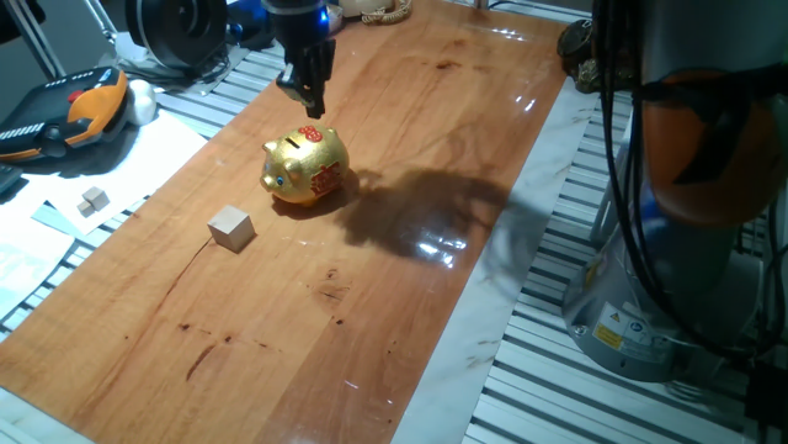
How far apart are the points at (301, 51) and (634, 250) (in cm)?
48.9
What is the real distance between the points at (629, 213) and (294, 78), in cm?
45.8
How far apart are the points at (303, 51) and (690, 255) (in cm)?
53.9
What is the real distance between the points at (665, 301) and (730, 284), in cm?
7.4
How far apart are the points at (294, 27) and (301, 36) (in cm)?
1.3
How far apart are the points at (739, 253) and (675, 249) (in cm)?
7.1
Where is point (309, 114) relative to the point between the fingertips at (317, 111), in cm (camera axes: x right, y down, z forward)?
-0.7, 0.9, -2.7
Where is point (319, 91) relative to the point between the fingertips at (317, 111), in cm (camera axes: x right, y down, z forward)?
0.5, -2.7, -1.3
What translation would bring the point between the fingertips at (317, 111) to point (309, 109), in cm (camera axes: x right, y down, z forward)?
-0.6, 0.3, -3.4
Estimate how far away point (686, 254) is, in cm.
64.9
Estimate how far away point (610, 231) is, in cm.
71.6
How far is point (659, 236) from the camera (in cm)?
66.4
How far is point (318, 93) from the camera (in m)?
0.839
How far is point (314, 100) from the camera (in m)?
0.810
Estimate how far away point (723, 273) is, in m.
0.647
